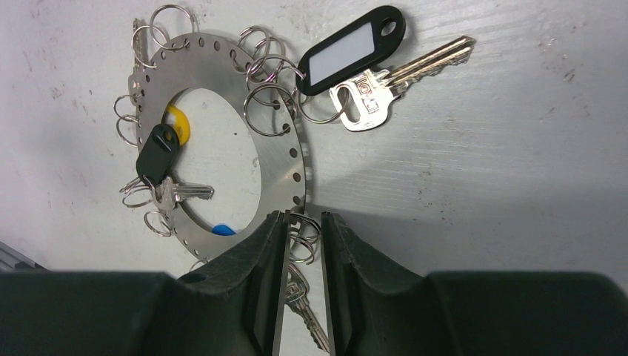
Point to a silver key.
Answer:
(300,297)

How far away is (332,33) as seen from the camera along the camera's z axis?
128 mm

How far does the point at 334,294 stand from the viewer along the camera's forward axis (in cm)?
11.5

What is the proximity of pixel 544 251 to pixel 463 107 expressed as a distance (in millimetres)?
55

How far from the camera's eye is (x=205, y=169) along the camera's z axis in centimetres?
19.2

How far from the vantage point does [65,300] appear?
0.104 feet

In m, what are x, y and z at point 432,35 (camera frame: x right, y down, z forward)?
(0.041, -0.048, 0.108)

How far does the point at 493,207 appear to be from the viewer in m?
0.11

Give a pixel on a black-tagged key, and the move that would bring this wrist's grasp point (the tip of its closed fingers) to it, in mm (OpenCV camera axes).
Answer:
[356,52], offset (19, -64, -32)

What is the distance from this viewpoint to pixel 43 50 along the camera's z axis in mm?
272

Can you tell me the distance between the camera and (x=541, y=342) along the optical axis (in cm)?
3.0

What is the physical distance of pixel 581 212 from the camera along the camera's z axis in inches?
3.87

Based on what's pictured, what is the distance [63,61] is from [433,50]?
0.29 metres

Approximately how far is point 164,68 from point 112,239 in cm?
19.1

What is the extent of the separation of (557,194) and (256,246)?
0.314 feet

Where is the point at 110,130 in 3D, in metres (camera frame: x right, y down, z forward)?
(-0.154, -0.036, 0.244)

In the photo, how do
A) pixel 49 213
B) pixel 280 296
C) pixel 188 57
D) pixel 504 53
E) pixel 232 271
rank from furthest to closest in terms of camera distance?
pixel 49 213
pixel 188 57
pixel 280 296
pixel 504 53
pixel 232 271

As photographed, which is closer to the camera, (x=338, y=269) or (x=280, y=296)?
(x=338, y=269)

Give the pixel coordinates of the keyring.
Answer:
[278, 148]

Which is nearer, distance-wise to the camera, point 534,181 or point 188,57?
point 534,181
